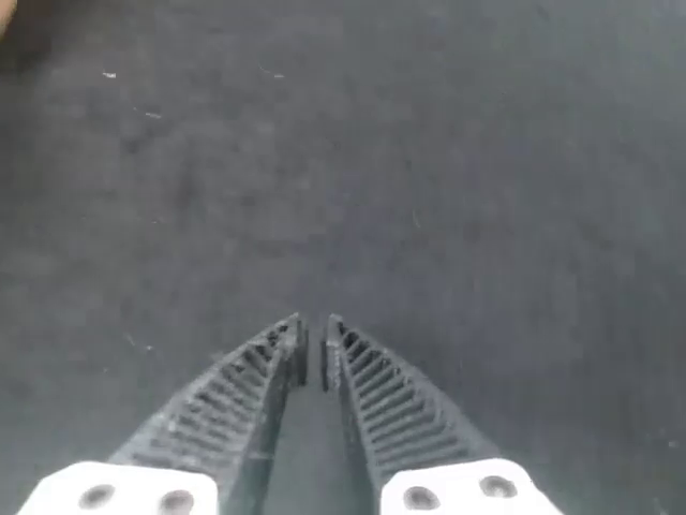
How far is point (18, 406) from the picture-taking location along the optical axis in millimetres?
150

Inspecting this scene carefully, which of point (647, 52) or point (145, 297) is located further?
point (647, 52)

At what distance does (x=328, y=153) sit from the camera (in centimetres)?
19.2

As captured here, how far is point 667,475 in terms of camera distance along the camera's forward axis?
162 mm

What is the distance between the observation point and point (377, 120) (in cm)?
19.9

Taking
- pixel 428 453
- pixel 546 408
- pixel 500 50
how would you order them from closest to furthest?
pixel 428 453
pixel 546 408
pixel 500 50

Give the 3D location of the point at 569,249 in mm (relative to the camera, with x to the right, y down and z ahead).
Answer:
(84, -3, 187)

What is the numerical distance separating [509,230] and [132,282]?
0.457ft

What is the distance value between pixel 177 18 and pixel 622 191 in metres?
0.20

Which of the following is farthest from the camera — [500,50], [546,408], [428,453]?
[500,50]

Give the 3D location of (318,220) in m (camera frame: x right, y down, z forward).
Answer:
(-0.012, -0.014, 0.181)

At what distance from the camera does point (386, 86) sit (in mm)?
205

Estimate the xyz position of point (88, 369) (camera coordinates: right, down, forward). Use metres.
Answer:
(-0.085, 0.036, 0.156)

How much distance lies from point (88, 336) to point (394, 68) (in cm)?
15.8

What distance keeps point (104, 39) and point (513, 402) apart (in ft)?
0.70

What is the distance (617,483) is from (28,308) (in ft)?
0.67

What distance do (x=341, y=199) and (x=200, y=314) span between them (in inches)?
2.62

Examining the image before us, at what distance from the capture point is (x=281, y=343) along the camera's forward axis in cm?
11.7

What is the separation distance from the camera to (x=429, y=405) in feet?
0.32

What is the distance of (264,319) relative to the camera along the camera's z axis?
16.7 centimetres

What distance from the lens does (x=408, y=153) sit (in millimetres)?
195

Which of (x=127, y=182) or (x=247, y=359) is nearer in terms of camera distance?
(x=247, y=359)

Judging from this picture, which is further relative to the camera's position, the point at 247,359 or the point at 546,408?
the point at 546,408
